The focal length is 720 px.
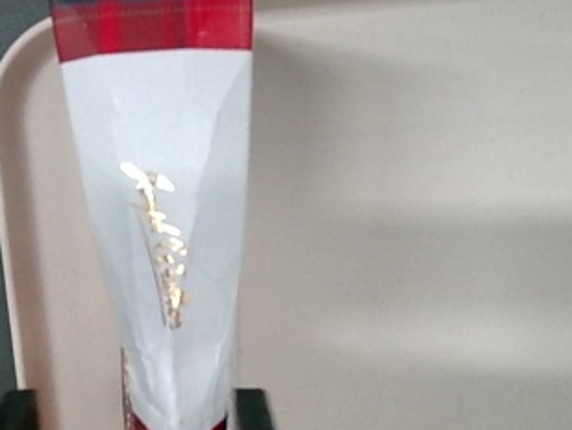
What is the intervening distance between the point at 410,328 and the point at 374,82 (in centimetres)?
8.2

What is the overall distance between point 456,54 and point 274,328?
0.11 meters

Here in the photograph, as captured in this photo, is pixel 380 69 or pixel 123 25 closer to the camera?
pixel 123 25

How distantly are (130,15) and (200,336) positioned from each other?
0.06 metres

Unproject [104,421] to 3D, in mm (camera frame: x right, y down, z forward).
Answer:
(-62, 71, 242)

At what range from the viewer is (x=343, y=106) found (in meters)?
0.24

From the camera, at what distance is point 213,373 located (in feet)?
0.45

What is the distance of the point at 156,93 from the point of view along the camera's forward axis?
0.431 feet

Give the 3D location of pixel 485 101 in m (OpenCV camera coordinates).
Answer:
(0.063, -0.037, 0.241)

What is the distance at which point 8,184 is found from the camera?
0.23 metres

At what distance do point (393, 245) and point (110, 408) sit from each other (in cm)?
11.0

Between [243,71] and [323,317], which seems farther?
[323,317]

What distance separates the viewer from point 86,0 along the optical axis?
0.432 feet

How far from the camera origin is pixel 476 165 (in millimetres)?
242

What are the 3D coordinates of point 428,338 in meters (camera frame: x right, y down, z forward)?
(0.046, 0.040, 0.247)

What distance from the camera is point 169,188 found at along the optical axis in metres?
0.13

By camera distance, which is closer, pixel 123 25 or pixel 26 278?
pixel 123 25

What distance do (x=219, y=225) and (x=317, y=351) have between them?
119 millimetres

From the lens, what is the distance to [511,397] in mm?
251

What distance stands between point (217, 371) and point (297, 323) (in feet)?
0.35

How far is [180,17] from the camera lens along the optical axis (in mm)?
132
